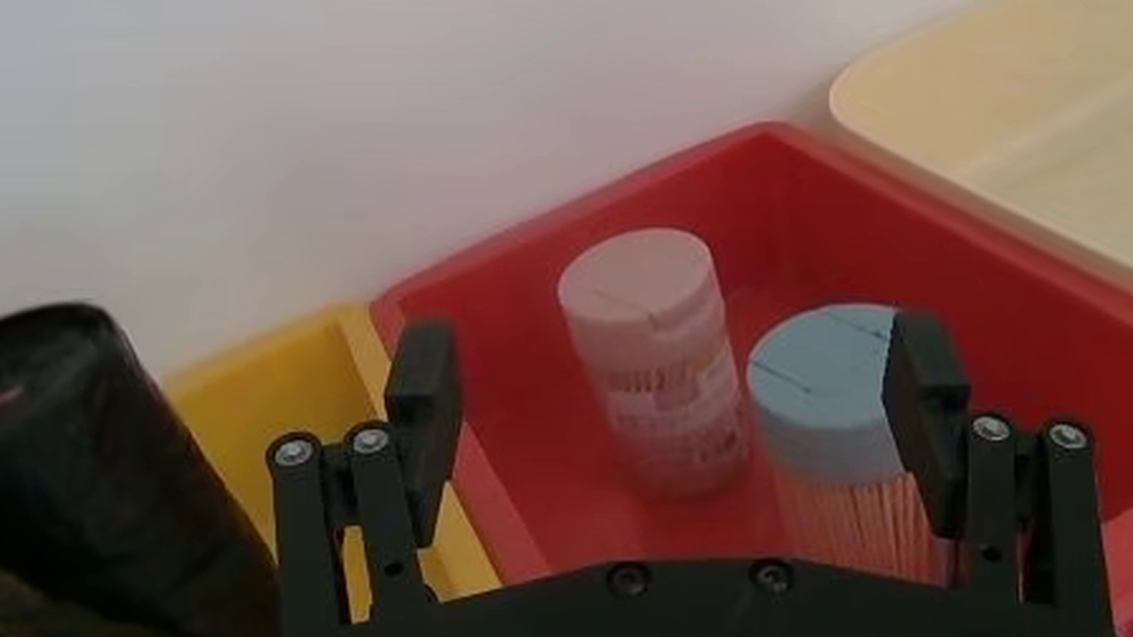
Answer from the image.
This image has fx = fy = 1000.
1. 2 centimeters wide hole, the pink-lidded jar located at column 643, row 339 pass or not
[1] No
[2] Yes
1
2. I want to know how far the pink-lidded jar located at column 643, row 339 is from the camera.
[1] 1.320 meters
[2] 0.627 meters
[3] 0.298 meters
3
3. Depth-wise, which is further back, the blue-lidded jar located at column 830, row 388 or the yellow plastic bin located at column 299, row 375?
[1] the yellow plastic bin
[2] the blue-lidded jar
1
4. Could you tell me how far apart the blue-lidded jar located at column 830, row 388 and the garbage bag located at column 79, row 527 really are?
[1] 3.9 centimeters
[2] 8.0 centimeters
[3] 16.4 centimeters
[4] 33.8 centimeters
3
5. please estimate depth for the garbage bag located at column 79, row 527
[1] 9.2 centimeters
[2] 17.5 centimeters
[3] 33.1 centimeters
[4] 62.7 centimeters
2
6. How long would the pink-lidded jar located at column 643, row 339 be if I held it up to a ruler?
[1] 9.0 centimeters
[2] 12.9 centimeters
1
